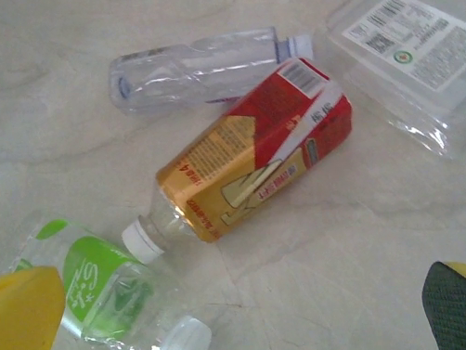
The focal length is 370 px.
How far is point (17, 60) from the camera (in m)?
0.461
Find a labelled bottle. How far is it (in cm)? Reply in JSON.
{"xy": [220, 68], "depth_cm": 30.6}
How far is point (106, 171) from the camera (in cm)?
34.1
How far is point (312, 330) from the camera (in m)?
0.236
